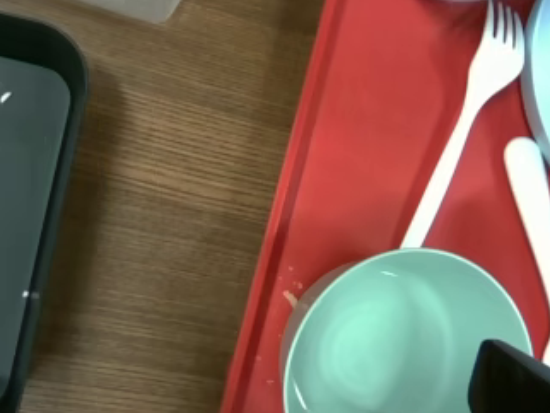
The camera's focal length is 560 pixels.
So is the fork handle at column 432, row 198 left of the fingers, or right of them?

Right

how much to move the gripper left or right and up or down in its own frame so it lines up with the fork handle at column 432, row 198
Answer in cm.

Right by 11.9 cm, down by 6.9 cm

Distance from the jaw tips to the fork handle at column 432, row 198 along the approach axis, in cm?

18.6 cm

